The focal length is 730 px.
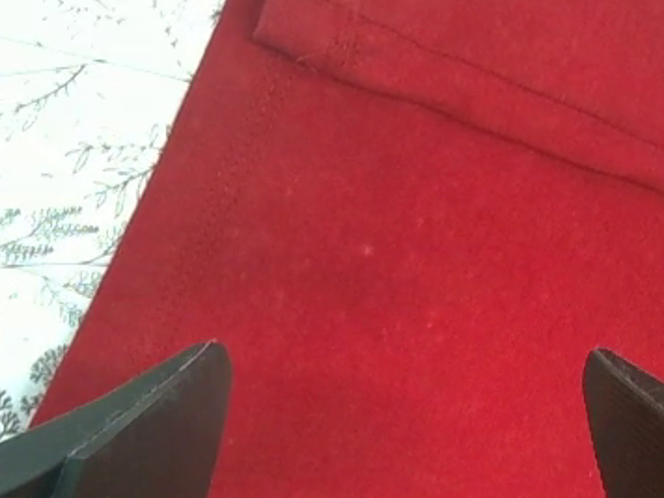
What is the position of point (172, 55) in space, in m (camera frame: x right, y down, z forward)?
(-0.043, -0.052, 0.204)

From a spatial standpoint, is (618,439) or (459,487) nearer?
(618,439)

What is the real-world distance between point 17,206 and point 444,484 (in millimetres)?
152

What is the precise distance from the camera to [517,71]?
214 millimetres

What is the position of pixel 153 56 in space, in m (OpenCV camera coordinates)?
(-0.047, -0.052, 0.204)

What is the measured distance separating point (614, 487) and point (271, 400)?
0.401 feet

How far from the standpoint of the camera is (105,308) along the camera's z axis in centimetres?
21.3

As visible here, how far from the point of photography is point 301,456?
22.7 cm

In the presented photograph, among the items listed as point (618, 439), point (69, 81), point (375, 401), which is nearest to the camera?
point (618, 439)

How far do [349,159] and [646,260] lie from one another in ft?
0.337

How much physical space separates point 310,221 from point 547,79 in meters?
0.082

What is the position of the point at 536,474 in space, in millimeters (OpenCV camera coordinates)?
(69, 76, 237)

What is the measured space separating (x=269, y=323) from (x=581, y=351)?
101mm

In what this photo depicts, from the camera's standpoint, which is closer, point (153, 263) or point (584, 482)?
point (153, 263)

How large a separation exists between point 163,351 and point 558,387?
125 millimetres

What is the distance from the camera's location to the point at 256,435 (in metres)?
0.224

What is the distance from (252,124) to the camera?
20.9 cm

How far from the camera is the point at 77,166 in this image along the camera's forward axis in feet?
0.677

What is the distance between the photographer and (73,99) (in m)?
0.203

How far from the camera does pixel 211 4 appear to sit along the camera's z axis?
204 millimetres

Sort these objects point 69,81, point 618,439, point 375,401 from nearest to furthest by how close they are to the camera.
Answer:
point 618,439
point 69,81
point 375,401

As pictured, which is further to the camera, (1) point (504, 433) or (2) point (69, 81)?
(1) point (504, 433)

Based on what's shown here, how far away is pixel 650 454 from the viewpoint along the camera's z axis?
4.04 inches
